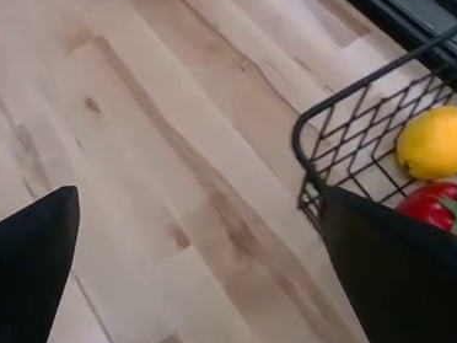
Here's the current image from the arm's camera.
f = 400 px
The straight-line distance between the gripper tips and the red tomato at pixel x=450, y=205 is 8.4 inches.
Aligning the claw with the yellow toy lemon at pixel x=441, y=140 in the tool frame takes 7.2 inches right and 1.8 inches down.
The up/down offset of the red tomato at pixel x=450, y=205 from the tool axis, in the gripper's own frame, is 2.7 inches down.
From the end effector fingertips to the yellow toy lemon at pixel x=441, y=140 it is 10.1 inches.
